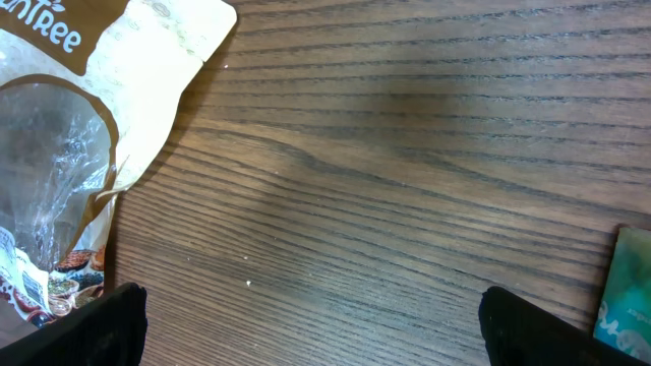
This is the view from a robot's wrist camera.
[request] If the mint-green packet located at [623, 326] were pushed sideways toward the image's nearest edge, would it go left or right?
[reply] Right.
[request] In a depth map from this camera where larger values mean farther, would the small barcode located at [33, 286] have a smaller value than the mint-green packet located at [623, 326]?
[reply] No.
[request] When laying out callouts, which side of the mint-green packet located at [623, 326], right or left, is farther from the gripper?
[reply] Right.
